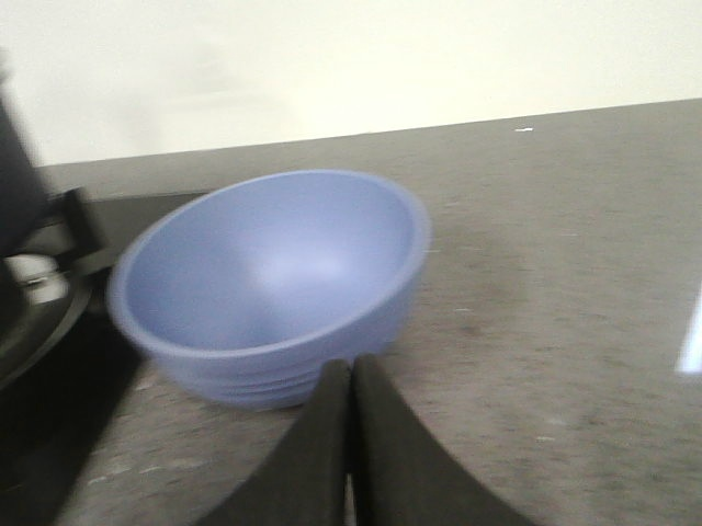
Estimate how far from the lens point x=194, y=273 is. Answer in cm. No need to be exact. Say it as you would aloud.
Thirty centimetres
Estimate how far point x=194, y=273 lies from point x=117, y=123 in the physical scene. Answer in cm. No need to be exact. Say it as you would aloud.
Thirty-five centimetres
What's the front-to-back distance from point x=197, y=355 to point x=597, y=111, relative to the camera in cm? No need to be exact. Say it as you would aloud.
Twenty-nine centimetres
